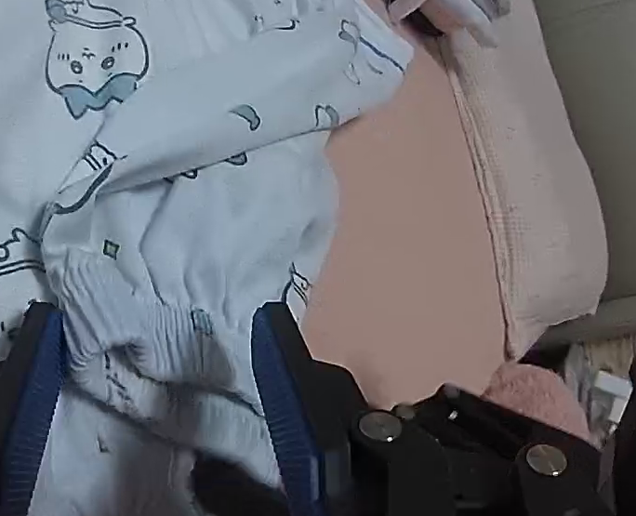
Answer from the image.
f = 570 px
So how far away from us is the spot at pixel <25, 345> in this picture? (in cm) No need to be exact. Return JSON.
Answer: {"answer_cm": 10}
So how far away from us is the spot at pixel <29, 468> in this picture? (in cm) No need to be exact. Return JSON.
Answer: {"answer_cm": 8}
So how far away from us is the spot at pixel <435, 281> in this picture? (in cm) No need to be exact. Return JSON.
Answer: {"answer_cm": 38}
